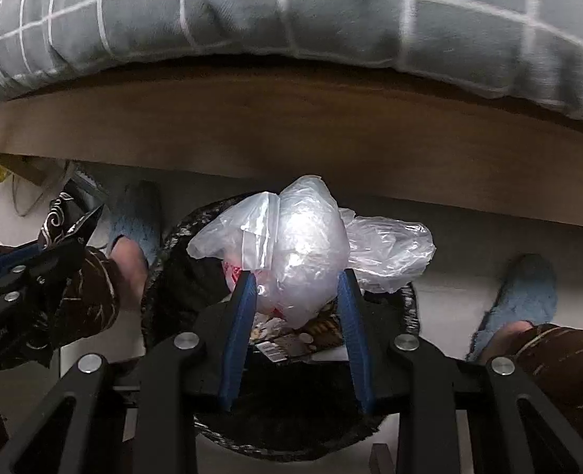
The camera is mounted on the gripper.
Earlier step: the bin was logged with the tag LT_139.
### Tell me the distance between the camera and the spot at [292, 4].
102 millimetres

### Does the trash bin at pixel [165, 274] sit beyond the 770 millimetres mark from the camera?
no

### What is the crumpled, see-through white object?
It looks like a crumpled plastic bag.

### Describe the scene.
A dark gripper reaches over a round black bin that holds a crumpled translucent plastic bag and other litter. A wooden edge and grey checked fabric run across the top of the view. Parts of a person's feet in blue footwear show at the sides.

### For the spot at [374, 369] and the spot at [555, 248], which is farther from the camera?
the spot at [555, 248]

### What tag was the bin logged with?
The bin was logged with the tag LT_139.

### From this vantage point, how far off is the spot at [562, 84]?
92 millimetres

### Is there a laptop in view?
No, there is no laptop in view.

